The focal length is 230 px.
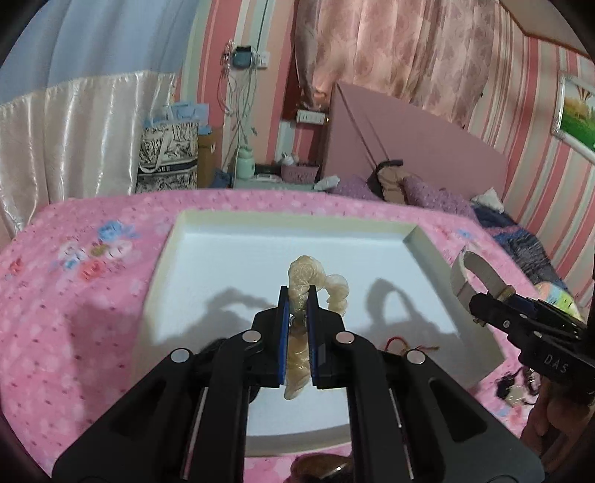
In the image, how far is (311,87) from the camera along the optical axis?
0.969 meters

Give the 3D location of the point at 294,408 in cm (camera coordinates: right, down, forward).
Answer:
(-0.2, 12.4, 13.3)

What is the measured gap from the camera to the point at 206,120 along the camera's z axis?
0.957m

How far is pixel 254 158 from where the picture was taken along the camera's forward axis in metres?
1.158

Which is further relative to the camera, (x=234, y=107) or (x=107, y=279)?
(x=234, y=107)

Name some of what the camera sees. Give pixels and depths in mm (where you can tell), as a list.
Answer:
- headboard (409, 149): 1176 mm
- brown bead (320, 468)
- cream fabric scrunchie (305, 271): 135 mm
- white tray (428, 242): 291 mm

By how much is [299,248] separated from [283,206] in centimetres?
8.6

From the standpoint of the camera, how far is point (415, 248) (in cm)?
31.2

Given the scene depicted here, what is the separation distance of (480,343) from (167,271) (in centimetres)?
34.3

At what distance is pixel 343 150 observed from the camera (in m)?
1.099

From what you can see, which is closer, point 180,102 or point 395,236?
point 395,236

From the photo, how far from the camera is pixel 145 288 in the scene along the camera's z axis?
7.45 inches

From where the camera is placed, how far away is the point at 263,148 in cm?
113.8

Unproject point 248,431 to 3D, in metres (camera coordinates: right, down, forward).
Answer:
(-0.033, 0.133, 0.113)

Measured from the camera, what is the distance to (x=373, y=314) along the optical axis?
0.216 m

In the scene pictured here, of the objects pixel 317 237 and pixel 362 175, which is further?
pixel 362 175

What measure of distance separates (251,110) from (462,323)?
116.6 centimetres

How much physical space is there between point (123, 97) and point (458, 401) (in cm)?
73.6
